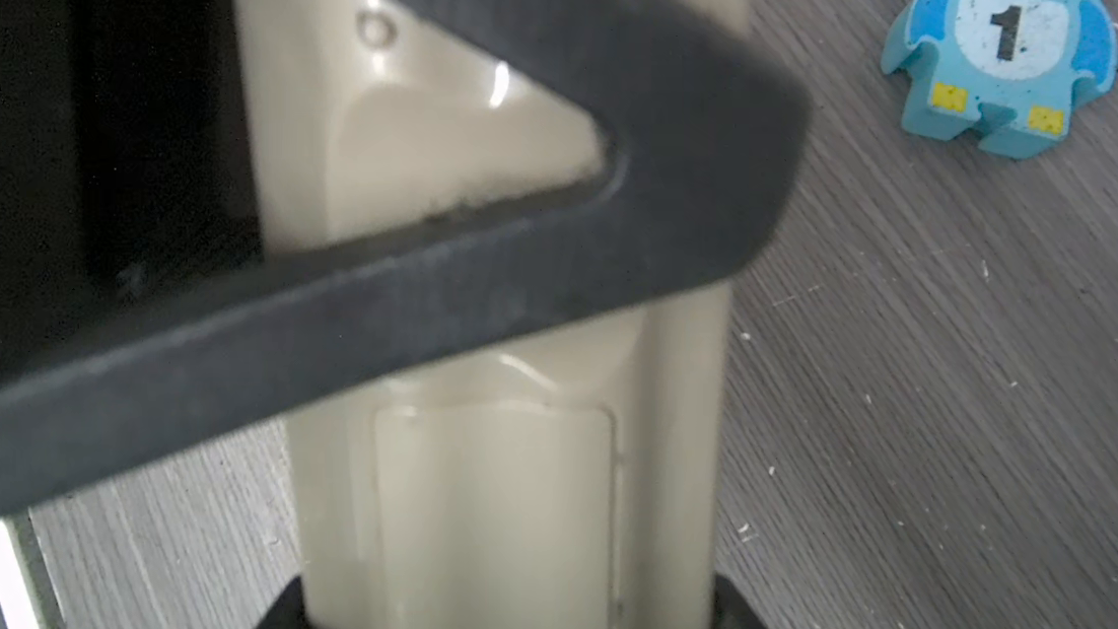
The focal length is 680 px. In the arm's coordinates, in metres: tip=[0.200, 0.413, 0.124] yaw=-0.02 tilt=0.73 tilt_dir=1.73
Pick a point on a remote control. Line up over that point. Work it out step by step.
Remote control: at (506, 480)
Going straight down, the gripper lands at: (501, 610)
Gap right in the picture ≈ 0.007 m
Gap up in the picture ≈ 0.020 m
Picture right, in the arm's axes = (cos(yaw), sin(yaw)) = (cos(-0.02), sin(-0.02)) = (1.000, -0.020)
Picture up, in the arm's axes = (-sin(yaw), cos(yaw)) = (0.020, 1.000)
Move = gap right · picture right + gap up · picture up = 0.007 · (1.000, -0.020) + 0.020 · (0.020, 1.000) = (0.007, 0.020) m
Goal = tip + move = (0.200, 0.413) + (0.007, 0.020) = (0.207, 0.433) m
Length of the move = √(0.007² + 0.020²) = 0.021 m
Already lined up (within 0.02 m)? 0.021 ≥ 0.02, so no
